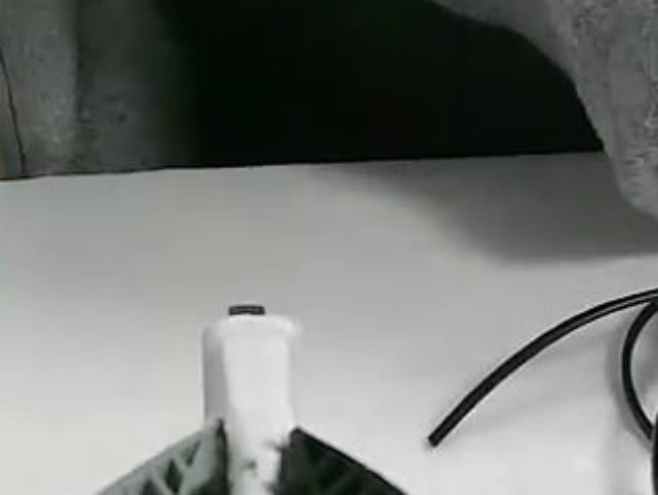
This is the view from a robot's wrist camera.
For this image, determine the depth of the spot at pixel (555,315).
31.6 cm
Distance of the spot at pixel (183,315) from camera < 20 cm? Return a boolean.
False
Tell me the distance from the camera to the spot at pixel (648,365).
29.8 cm
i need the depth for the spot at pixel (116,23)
45.2 cm
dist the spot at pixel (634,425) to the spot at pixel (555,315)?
4.9 cm
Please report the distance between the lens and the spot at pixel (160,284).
33.0 cm
